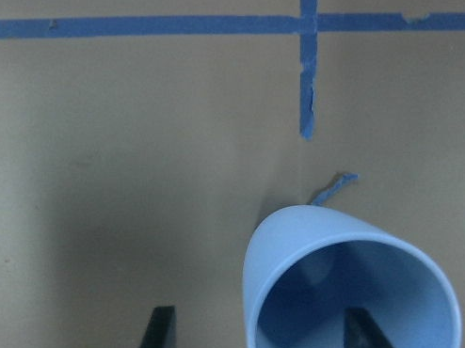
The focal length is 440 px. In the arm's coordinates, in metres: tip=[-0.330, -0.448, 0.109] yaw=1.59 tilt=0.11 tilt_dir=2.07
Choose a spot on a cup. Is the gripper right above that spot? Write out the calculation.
Cup: at (317, 261)
Spot straight below the gripper: (258, 330)
Gap right in the image ≈ 0.052 m
Gap up in the image ≈ -0.002 m
Image right, in the arm's axes = (cos(yaw), sin(yaw)) = (cos(1.59), sin(1.59)) = (-0.019, 1.000)
Image up, in the arm's axes = (-sin(yaw), cos(yaw)) = (-1.000, -0.019)
Move = gap right × image right + gap up × image up = 0.052 × (-0.019, 1.000) + (-0.002) × (-1.000, -0.019) = (0.001, 0.052) m
New position = tip + move = (-0.330, -0.448) + (0.001, 0.052) = (-0.329, -0.396) m
Length of the move = √(0.001² + 0.052²) = 0.052 m
Lined up (within 0.02 m)? 0.052 ≥ 0.02, so no
